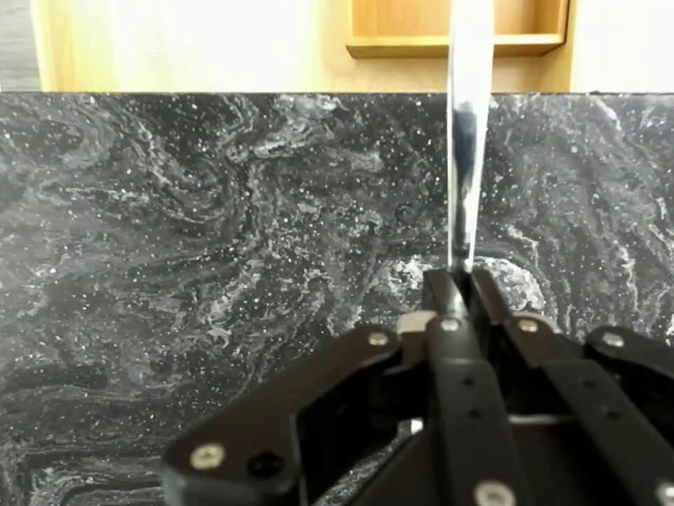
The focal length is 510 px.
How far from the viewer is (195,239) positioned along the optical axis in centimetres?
31.3

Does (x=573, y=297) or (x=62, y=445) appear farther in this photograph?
(x=62, y=445)

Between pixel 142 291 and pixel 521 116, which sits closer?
pixel 521 116

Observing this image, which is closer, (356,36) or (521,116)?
(521,116)

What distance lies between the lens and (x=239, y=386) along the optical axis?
1.087 ft

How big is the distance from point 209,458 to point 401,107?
0.234 m

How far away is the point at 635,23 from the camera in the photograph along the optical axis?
326 millimetres

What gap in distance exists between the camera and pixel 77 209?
31.7 cm

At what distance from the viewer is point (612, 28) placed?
0.329 m

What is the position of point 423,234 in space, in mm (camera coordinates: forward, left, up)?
(296, -50, 11)

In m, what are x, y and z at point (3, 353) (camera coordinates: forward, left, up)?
(0.345, 0.214, -0.065)

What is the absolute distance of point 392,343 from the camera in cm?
12.1

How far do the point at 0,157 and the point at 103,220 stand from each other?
0.226 ft

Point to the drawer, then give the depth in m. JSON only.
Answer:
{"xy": [76, 57], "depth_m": 0.400}

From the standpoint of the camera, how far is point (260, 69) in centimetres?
43.7

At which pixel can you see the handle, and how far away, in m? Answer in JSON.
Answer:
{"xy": [466, 155], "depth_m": 0.148}

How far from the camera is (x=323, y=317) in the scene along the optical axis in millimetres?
315

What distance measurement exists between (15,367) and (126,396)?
0.075 meters

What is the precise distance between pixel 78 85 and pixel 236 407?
38.6 cm
